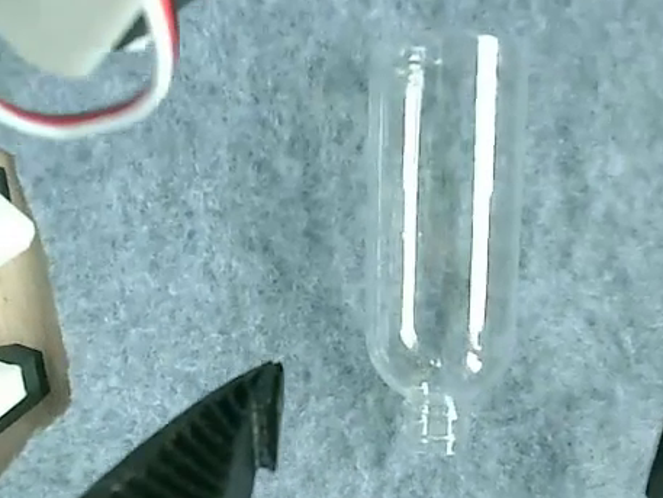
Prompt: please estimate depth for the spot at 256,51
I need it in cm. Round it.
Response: 19

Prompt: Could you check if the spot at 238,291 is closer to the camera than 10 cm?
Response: no

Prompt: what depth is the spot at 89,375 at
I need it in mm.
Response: 194

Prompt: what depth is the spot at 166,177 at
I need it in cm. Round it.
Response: 19

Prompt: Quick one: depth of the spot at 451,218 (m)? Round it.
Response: 0.20

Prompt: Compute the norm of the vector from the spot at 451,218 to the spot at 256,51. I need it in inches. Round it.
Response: 3

